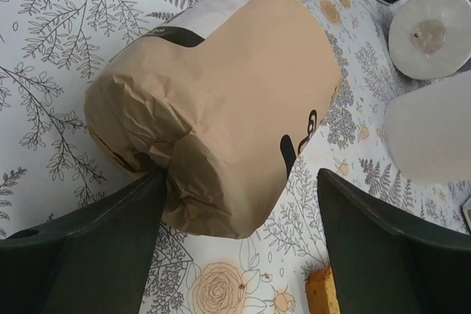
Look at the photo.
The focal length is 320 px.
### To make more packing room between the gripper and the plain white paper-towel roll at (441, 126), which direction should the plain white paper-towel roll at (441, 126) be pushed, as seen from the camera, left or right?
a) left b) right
b)

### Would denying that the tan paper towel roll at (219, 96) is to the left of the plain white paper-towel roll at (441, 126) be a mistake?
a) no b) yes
b)

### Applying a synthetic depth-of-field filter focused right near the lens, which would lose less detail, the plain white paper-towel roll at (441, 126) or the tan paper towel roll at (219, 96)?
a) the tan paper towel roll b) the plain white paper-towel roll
a)

